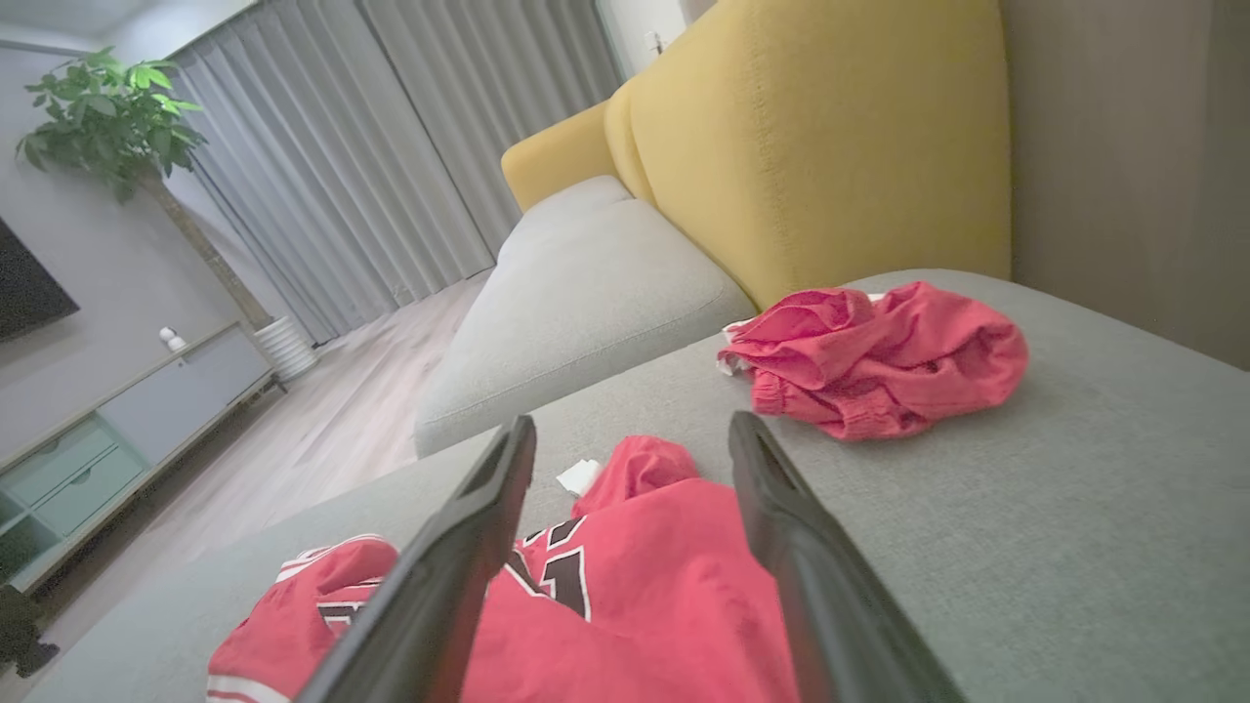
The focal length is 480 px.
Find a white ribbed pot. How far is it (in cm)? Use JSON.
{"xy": [293, 354], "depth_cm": 319.5}
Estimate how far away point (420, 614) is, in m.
0.065
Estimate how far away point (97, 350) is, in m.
2.256
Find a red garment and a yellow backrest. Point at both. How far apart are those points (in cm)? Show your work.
Red garment: at (879, 367), depth ≈ 27.7 cm
Yellow backrest: at (809, 140), depth ≈ 51.6 cm
Difference across the image ≈ 26.3 cm
Depth difference = 51.6 − 27.7 = 23.9 cm
Distance = √(difference across the image² + depth difference²) = √(26.3² + 23.9²) = 35.5 cm
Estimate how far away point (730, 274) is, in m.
0.777
